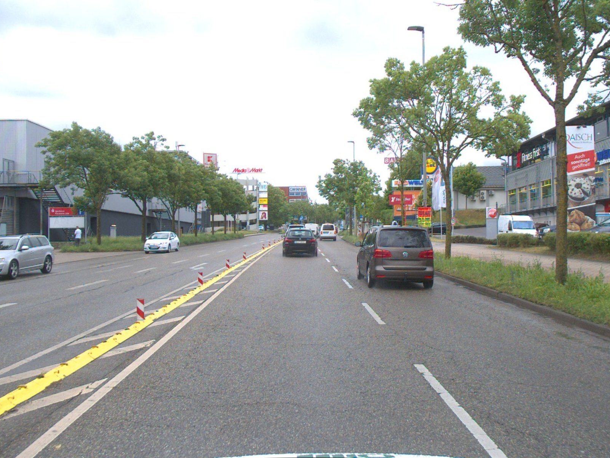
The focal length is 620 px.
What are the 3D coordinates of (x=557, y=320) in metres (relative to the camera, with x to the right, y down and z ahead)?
(4.57, 1.58, 11.08)

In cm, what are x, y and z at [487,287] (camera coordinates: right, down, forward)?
(457, 139, 1538)

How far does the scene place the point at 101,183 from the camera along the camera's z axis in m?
51.3

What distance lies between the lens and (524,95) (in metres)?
23.6

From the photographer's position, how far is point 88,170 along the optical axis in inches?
1740

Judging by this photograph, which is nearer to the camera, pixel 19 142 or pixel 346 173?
pixel 19 142

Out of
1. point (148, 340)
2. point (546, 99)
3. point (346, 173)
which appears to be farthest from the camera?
point (346, 173)

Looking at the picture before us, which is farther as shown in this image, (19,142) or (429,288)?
(19,142)

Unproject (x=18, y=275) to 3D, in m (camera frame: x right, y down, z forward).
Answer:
(-10.27, 1.59, 22.22)

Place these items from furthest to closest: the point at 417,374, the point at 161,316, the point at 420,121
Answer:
the point at 420,121 > the point at 161,316 > the point at 417,374

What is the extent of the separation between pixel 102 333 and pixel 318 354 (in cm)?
364

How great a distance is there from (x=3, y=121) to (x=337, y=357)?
58.5m

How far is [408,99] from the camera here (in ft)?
72.5

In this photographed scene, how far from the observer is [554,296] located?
12263 mm

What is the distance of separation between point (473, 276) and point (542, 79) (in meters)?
6.01

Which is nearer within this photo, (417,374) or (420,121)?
(417,374)

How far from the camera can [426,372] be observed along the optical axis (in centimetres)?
671

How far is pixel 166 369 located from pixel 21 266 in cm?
1761

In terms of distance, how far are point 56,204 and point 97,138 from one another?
17953 mm

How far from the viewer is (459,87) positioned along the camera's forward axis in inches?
819

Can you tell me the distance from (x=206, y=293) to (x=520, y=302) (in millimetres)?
7623

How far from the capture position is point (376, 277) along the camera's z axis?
1565 centimetres

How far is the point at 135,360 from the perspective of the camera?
7335 mm
